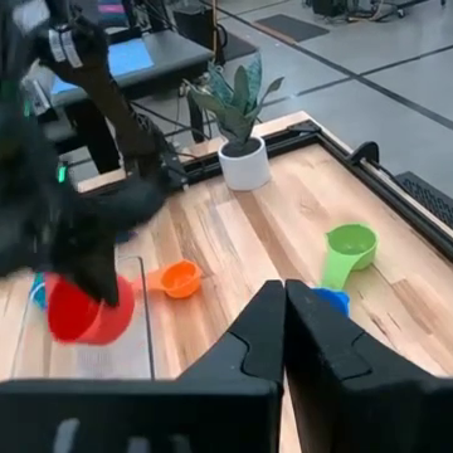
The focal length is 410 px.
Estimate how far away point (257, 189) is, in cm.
83.7
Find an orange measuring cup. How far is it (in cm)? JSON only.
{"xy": [176, 278], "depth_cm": 64.2}
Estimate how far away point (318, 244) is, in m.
0.670
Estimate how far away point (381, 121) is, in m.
3.080
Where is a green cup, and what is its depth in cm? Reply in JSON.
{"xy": [352, 238], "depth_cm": 61.9}
